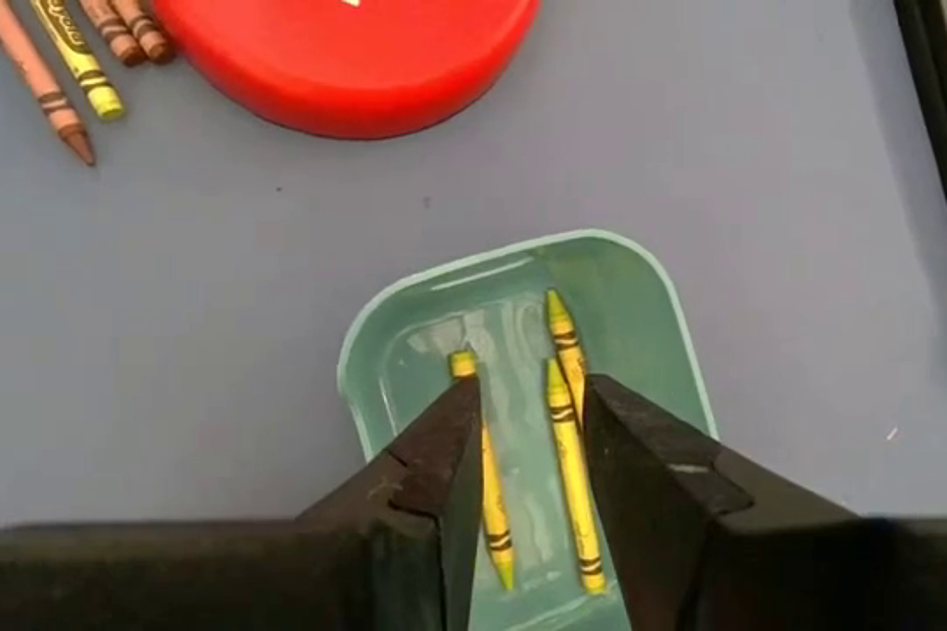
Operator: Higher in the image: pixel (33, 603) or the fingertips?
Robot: The fingertips
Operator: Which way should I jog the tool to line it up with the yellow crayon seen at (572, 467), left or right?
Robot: Right
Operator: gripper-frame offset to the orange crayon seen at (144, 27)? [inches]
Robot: Left 4.8in / up 3.2in / forward 4.6in
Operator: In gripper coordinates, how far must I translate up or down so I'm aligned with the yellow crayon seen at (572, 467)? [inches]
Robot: Down 2.9in
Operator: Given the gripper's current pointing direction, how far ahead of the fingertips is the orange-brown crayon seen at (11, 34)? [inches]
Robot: 4.2in
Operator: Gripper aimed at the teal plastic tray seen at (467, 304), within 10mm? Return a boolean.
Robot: False
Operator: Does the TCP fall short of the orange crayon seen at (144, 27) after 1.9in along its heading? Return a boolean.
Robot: True
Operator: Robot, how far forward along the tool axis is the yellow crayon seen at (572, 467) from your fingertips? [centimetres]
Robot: 8.6cm
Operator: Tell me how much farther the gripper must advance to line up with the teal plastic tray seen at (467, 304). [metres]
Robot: 0.107m
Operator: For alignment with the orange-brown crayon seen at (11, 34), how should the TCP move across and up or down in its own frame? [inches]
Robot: Left 6.3in / up 3.0in
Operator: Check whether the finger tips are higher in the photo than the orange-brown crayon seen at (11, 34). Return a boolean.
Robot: False
